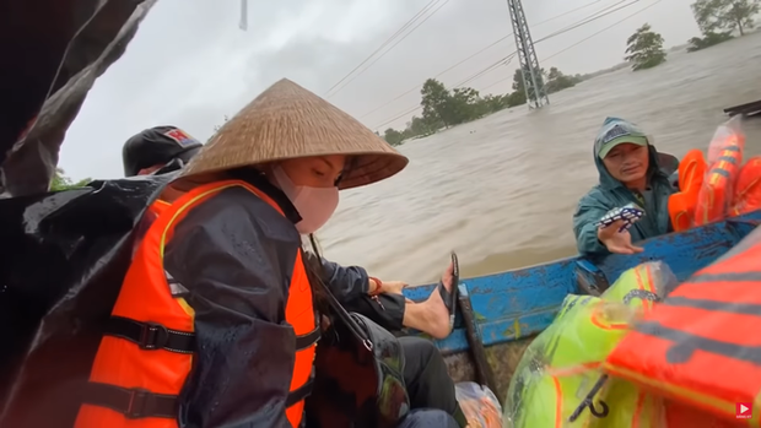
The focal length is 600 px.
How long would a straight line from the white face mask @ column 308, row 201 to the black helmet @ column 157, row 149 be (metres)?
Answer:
0.924
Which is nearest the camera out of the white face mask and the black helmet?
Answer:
white face mask
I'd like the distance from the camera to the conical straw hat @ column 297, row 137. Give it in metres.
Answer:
0.976
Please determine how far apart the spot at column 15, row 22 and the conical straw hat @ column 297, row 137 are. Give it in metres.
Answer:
0.412
